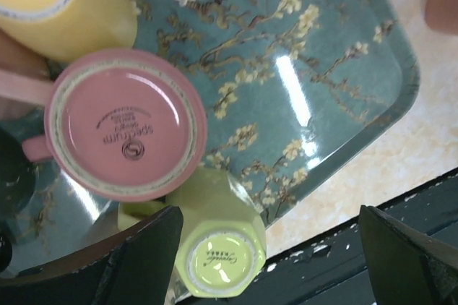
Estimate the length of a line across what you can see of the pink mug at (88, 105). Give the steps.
Actual size ~ 7.4 cm
Opposite edges: (83, 57), (100, 195)
Apparent size = sqrt((100 - 83)**2 + (195 - 57)**2) = 139 px
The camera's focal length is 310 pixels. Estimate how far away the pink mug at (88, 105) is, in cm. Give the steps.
Distance = focal length * actual size / apparent size = 310 * 7.4 / 139 = 16.5 cm
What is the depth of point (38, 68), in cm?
22.4
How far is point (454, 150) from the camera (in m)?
0.385
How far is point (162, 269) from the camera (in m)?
0.123
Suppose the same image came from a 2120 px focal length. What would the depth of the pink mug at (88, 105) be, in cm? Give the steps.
Distance = focal length * actual size / apparent size = 2120 * 7.4 / 139 = 112.9 cm
